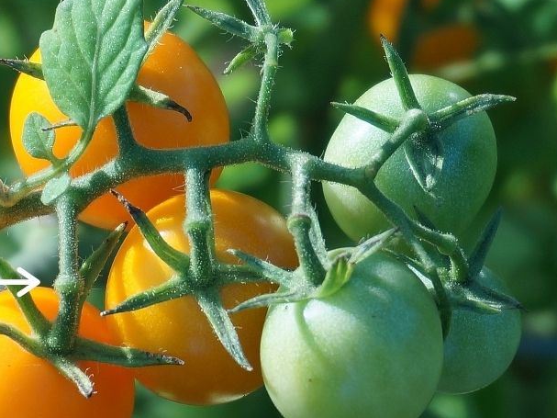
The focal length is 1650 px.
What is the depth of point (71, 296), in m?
0.217
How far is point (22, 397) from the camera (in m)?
0.229
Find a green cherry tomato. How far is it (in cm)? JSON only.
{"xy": [354, 356], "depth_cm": 21.0}
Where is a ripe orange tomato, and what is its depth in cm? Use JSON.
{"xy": [18, 409], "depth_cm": 22.9}
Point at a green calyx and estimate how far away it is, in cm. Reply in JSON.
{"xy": [61, 340], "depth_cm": 22.3}
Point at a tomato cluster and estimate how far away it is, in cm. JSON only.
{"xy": [287, 346], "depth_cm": 21.2}
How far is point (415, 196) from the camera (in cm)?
22.9
